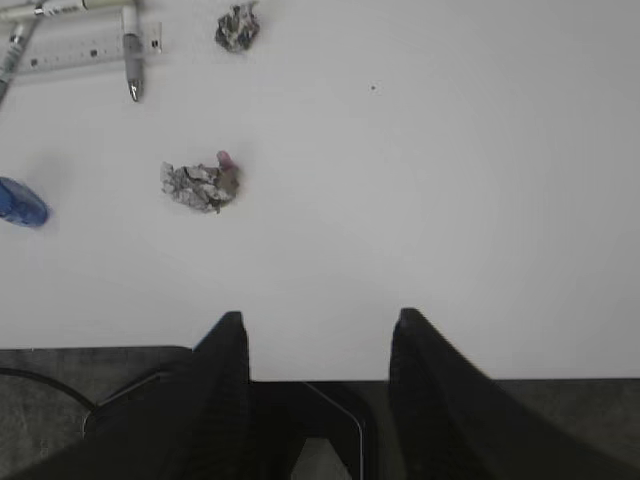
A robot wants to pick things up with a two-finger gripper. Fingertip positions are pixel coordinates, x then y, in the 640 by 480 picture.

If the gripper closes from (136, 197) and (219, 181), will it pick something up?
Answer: No

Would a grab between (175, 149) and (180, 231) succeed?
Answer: Yes

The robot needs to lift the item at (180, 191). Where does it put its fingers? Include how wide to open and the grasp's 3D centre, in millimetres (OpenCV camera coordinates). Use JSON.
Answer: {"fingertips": [[145, 185], [259, 187]], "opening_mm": 85, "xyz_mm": [-86, -25, 354]}

